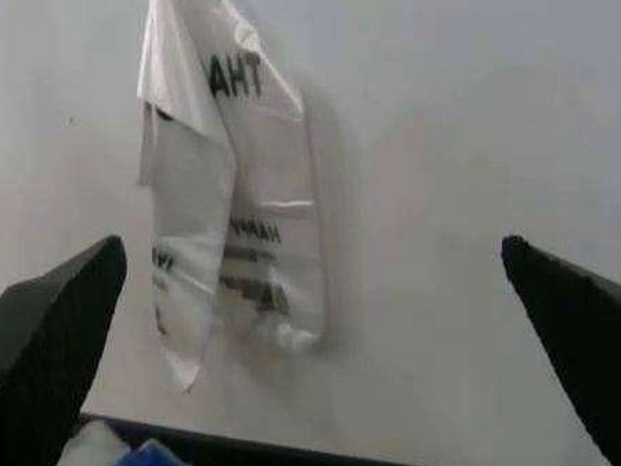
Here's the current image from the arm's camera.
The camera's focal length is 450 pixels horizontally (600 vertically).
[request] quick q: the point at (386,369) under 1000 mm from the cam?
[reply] Yes
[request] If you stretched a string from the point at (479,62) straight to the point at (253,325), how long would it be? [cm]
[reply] approx 34 cm
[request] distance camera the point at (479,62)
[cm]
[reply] Maybe 40 cm.
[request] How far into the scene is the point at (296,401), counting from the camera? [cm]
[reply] I'd estimate 60 cm.
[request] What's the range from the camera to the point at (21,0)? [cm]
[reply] Depth: 56 cm.
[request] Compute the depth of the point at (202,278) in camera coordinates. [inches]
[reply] The camera is 20 in from the point at (202,278).
